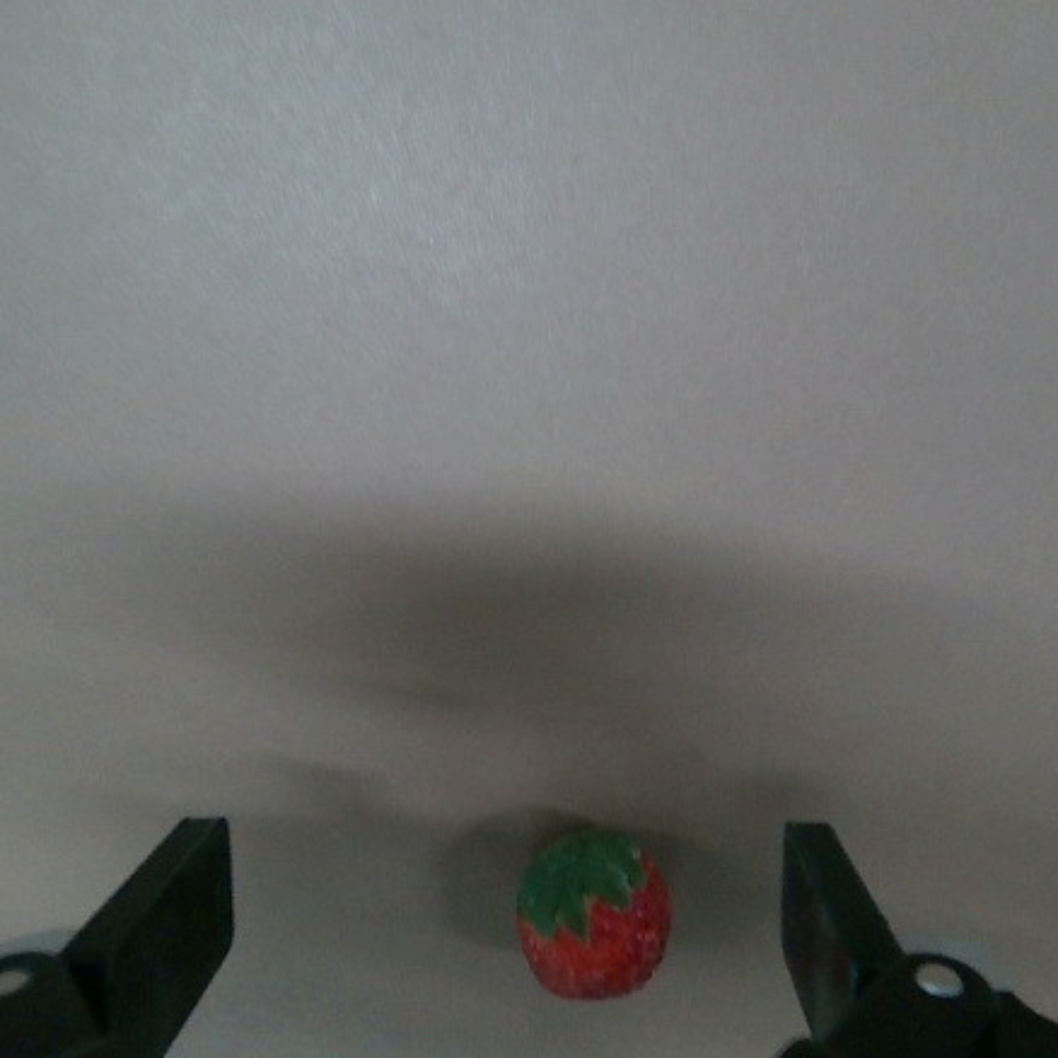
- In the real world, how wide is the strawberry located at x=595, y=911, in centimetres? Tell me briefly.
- The true width of the strawberry located at x=595, y=911 is 3.0 cm.
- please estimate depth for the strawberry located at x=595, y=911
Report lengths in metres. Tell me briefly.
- The strawberry located at x=595, y=911 appears at a camera distance of 0.179 m.
